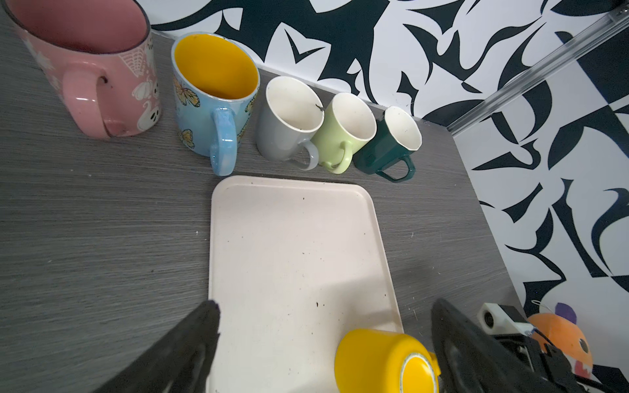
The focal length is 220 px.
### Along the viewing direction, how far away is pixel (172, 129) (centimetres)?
Approximately 29.4 cm.

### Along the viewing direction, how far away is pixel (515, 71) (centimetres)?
Approximately 61.2 cm.

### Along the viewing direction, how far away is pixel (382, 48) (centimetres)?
Approximately 47.8 cm.

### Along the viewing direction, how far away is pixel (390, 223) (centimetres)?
Approximately 43.7 cm.

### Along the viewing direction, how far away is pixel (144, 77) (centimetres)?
Approximately 21.5 cm.

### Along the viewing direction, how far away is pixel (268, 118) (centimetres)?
Approximately 26.8 cm.

